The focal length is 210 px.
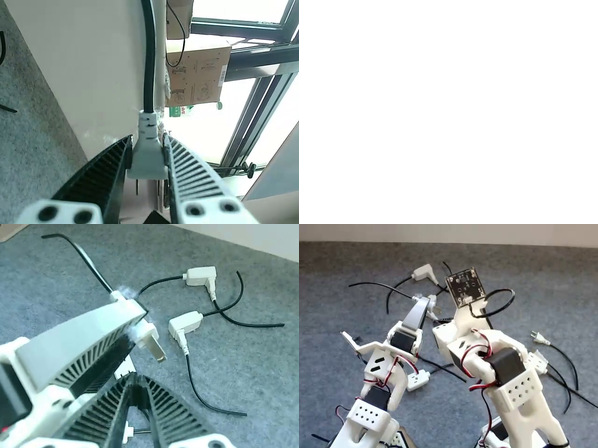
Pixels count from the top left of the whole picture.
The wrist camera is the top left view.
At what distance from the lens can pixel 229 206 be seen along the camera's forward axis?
0.247 feet

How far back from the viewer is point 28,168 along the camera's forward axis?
1.149 feet

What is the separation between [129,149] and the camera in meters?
0.122

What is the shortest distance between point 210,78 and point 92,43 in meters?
0.279

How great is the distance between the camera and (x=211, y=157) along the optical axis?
0.980 meters

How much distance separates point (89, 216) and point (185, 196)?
36 mm

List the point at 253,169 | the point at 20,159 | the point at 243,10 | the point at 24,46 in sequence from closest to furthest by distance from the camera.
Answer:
1. the point at 20,159
2. the point at 24,46
3. the point at 243,10
4. the point at 253,169

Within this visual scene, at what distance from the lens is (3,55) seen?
0.327 meters

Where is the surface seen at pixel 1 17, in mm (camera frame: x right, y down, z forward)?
(-240, -154, 340)

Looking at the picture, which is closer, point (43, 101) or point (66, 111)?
point (43, 101)

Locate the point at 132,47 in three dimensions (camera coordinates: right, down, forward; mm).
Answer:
(-34, -133, 432)

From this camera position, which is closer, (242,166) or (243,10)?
(243,10)

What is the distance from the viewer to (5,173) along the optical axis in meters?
0.290

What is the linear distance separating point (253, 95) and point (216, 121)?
16.8 cm

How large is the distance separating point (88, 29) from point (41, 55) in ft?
0.383

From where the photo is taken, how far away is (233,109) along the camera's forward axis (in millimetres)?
748

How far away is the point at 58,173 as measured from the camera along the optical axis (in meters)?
0.471
